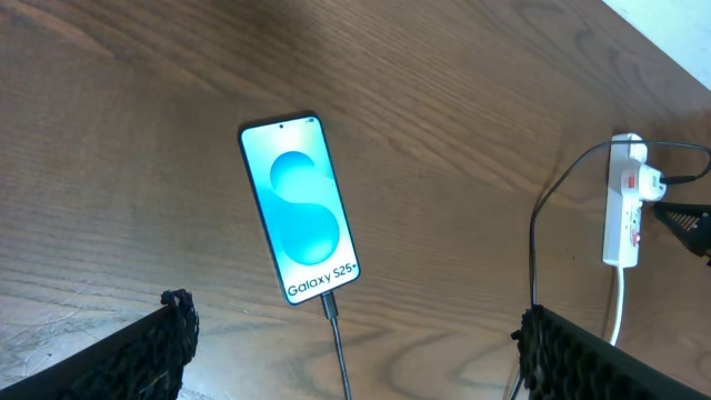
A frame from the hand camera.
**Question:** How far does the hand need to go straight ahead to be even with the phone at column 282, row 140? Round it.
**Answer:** 23 centimeters

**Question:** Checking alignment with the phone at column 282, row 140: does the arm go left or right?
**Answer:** left

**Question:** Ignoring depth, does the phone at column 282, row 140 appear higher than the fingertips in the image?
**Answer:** yes

